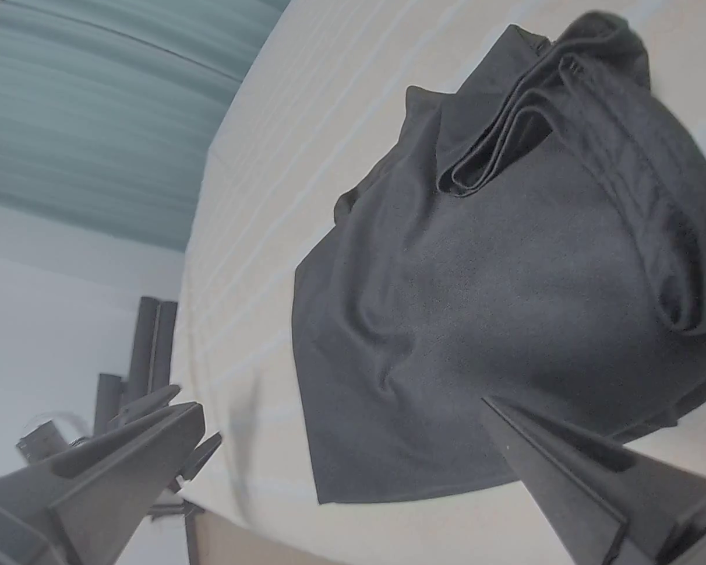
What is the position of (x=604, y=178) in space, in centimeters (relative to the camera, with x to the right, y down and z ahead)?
(10.8, -4.2, 10.3)

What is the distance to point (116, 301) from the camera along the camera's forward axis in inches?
75.61

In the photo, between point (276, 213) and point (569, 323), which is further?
point (276, 213)

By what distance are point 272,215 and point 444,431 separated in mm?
362

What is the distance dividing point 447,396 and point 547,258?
0.264 ft

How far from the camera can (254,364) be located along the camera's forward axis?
0.368 meters

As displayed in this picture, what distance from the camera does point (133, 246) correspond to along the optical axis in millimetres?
2152

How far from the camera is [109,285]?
6.300 feet

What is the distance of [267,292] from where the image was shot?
0.374 m

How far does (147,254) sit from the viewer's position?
221.0 centimetres

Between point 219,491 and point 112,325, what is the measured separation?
2147 millimetres

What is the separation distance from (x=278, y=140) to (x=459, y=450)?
1.638ft

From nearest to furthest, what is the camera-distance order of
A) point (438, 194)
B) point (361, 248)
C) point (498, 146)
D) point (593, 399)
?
point (593, 399) → point (498, 146) → point (438, 194) → point (361, 248)

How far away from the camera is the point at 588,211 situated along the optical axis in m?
0.108

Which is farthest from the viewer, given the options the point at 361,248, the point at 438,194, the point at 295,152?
the point at 295,152

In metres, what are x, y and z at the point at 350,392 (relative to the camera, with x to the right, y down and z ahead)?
(-0.001, 0.075, 0.204)

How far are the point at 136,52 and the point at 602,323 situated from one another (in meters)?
1.858

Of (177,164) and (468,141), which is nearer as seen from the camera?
(468,141)

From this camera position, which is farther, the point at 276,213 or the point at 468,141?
the point at 276,213

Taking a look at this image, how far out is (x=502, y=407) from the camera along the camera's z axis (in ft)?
0.275

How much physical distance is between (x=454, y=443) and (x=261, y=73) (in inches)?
41.45

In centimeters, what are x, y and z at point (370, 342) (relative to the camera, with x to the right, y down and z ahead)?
(1.2, 3.9, 19.5)

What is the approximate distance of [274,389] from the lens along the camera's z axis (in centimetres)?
31.2
